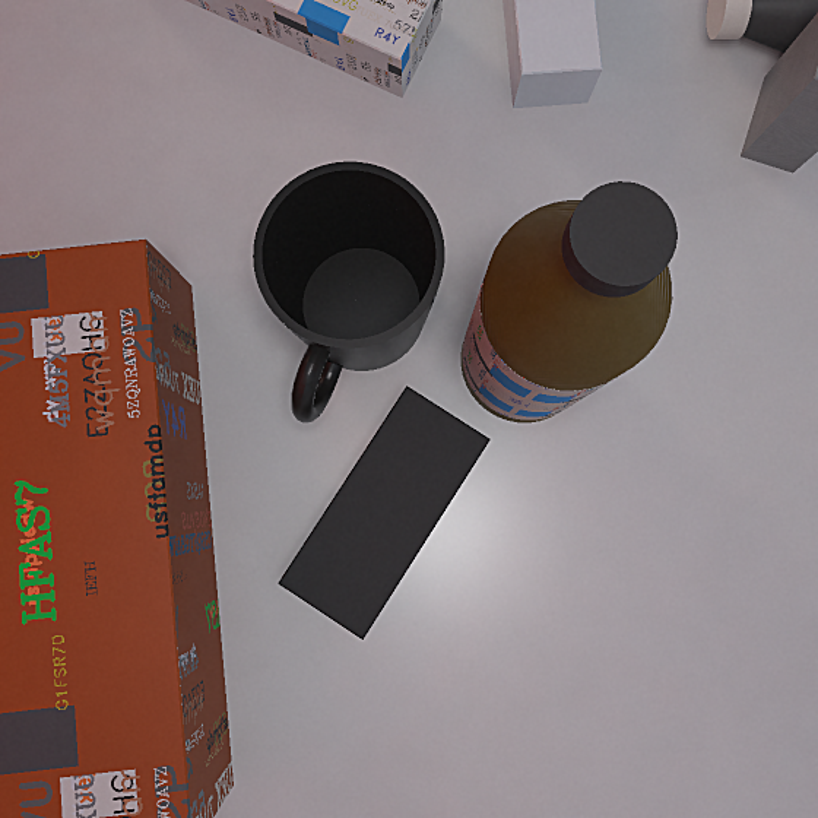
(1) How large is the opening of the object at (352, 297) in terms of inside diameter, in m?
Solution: Approximately 0.072 metres.
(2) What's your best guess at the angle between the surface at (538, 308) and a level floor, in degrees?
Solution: Approximately 65°.
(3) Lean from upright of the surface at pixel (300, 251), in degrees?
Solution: Approximately 4°.
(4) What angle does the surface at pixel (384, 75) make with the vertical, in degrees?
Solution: Approximately 0°.
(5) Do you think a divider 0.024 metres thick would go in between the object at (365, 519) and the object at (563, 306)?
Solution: No.
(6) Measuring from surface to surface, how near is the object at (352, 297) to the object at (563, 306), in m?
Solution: Approximately 0.016 metres.
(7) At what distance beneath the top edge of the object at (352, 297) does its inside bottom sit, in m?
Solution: Approximately 0.091 metres.
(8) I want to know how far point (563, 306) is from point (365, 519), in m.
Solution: Approximately 0.183 metres.
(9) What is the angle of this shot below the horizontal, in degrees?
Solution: Approximately 84°.
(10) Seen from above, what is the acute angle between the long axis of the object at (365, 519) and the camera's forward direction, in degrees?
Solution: Approximately 33°.
